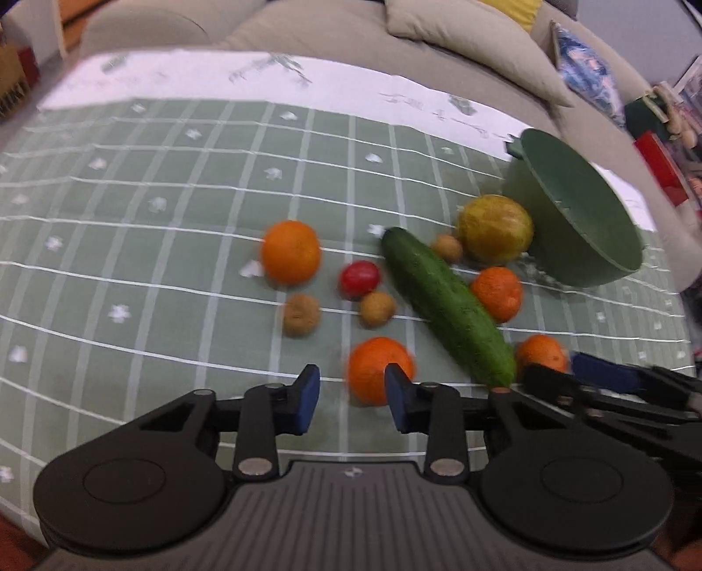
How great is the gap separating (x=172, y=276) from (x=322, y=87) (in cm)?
31.5

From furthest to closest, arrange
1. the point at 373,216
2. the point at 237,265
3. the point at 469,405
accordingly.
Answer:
the point at 373,216 → the point at 237,265 → the point at 469,405

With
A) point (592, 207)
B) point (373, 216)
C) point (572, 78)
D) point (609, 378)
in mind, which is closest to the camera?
point (609, 378)

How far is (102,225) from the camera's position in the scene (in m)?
0.217

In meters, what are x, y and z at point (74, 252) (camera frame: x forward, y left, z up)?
(0.200, 0.235, 0.035)

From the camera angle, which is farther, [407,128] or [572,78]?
[572,78]

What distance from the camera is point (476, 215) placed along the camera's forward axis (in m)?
0.257

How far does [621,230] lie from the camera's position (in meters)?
0.305

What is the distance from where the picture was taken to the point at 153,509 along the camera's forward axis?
1.63 inches

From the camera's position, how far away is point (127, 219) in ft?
0.739

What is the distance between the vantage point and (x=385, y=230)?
10.11 inches

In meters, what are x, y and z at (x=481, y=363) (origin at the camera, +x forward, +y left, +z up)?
(0.222, -0.094, -0.050)

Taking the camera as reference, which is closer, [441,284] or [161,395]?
[161,395]

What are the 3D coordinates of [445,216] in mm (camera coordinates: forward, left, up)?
(308, -92, 77)

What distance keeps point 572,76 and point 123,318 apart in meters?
1.223

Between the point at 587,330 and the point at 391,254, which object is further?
the point at 587,330

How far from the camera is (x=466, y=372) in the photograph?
24.1 cm

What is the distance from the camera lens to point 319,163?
0.299 meters

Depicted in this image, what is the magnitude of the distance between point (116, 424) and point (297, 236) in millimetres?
182

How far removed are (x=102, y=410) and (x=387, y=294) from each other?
8.73 inches

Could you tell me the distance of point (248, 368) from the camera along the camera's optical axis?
20.5 cm

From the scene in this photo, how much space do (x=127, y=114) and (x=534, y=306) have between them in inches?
19.88

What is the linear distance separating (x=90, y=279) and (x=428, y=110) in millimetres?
453
